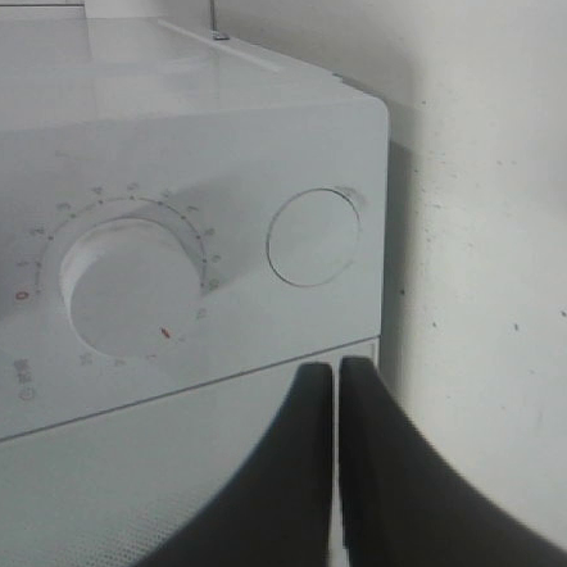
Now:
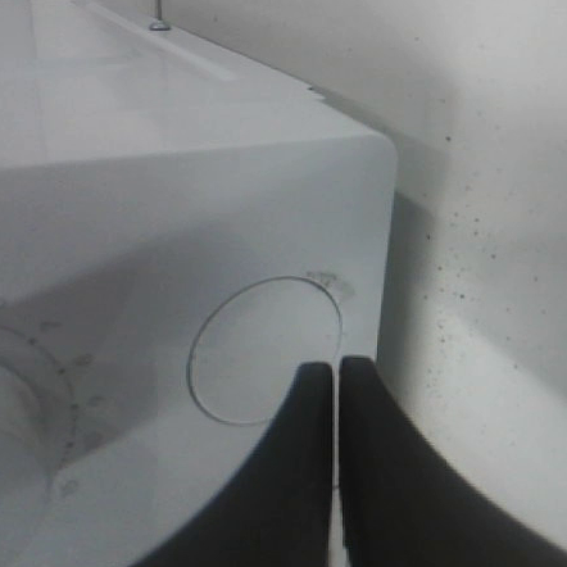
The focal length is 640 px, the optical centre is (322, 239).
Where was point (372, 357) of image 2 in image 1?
[381, 249]
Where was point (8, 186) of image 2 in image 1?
[174, 128]
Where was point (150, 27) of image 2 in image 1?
[214, 37]
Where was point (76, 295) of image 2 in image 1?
[206, 192]
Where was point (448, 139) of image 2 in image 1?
[423, 103]
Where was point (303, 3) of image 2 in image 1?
[328, 17]
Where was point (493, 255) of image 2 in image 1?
[453, 174]
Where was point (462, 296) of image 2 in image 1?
[437, 205]
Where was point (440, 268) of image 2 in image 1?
[423, 189]
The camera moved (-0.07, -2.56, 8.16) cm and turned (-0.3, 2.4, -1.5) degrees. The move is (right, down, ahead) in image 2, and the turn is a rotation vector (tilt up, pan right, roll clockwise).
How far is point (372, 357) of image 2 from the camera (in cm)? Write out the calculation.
Match in image 1: (381, 249)
Lens distortion: small
Corrected for the turn = (381, 249) rotated by (0.3, -2.4, 1.5) degrees = (354, 247)
Disparity in y = 247 - 357 = -110 px
Pixels from centre = 247 - 239 = 8 px
Depth = (focal length * move down - pixels from centre * move ahead) / disparity = (640 * (-2.56) - 8 * 8.16) / (-110) = (-1638.4 - 65.28) / (-110) = -1703.68 / (-110) = 15.5 cm
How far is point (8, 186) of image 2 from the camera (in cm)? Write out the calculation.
Match in image 1: (174, 128)
Lens distortion: small
Corrected for the turn = (174, 128) rotated by (0.3, -2.4, 1.5) degrees = (148, 119)
Disparity in x = 148 - 8 = 140 px
Pixels from centre = 148 - 322 = -174 px
Depth = (focal length * move right - pixels from centre * move ahead) / disparity = (640 * (-0.07) - (-174) * 8.16) / 140 = (-44.8 - (-1419.84)) / 140 = 1375.04 / 140 = 9.8 cm
